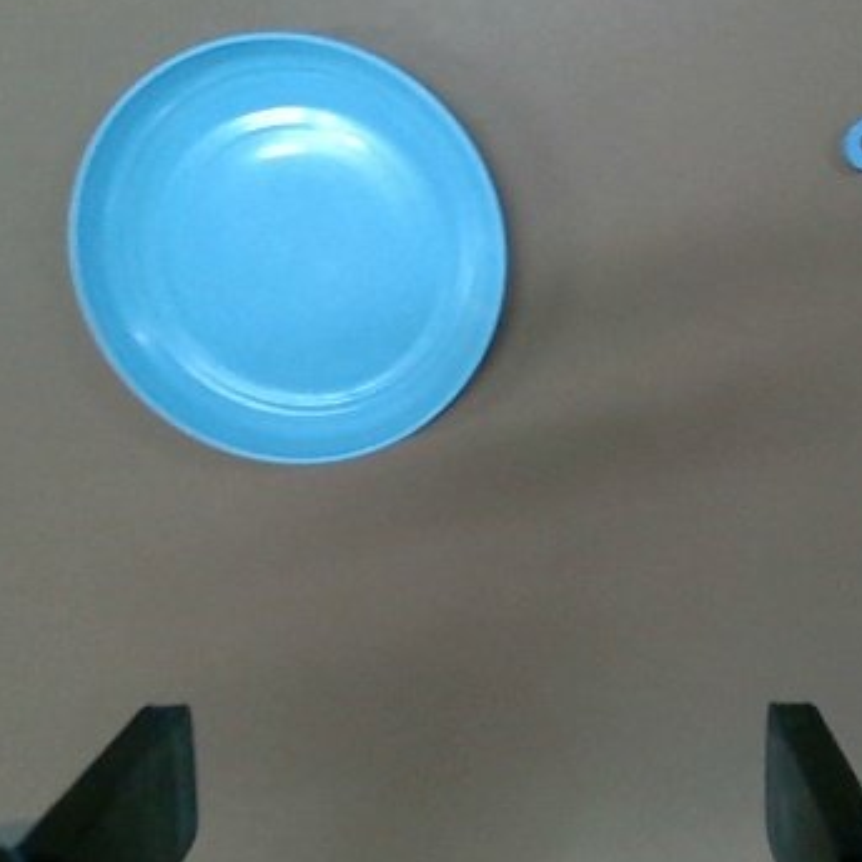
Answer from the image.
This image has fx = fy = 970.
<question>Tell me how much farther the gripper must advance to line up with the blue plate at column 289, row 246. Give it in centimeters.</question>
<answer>Still 30.3 centimeters.</answer>
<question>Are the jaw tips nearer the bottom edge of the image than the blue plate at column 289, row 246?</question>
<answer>Yes.</answer>
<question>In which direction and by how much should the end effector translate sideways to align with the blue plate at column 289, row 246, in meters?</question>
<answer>It's 0.110 meters to the left.</answer>
